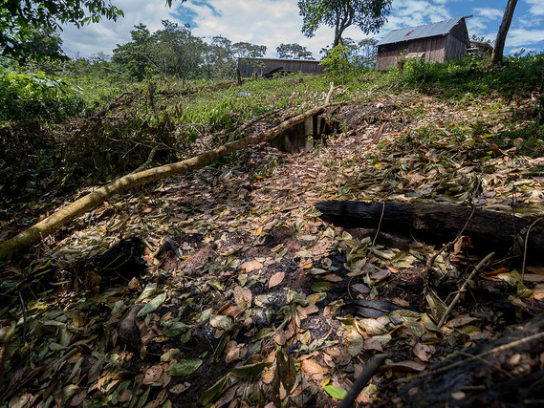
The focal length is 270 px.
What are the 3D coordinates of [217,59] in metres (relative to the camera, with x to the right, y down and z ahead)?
(-8.83, -23.51, 43.63)

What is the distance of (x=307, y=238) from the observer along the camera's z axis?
85.8 inches

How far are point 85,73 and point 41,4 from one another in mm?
22616

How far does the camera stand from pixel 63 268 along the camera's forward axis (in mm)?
2410

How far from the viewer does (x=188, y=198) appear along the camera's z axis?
371 cm

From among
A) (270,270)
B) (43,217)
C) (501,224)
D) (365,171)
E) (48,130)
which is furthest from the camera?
(48,130)

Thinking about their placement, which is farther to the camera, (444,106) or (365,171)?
(444,106)

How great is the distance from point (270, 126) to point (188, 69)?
2101 cm

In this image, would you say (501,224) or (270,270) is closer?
(501,224)

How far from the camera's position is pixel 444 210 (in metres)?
1.63

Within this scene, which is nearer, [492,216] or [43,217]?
[492,216]

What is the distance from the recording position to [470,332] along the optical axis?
3.77ft

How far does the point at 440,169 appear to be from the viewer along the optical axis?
255 cm

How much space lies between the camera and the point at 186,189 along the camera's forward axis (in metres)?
3.98

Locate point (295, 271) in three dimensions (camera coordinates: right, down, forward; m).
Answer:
(0.17, 0.48, 1.88)

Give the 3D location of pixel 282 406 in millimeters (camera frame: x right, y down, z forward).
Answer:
(45, 858, 1128)

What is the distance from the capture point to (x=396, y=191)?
7.87 ft

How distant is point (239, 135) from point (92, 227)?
2.90 metres

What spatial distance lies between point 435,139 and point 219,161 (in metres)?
3.19

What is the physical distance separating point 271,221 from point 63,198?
349cm

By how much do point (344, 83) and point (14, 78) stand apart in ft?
26.9

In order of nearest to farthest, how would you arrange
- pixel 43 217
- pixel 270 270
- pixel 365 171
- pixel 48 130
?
pixel 270 270, pixel 365 171, pixel 43 217, pixel 48 130

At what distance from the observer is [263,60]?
26.4 metres
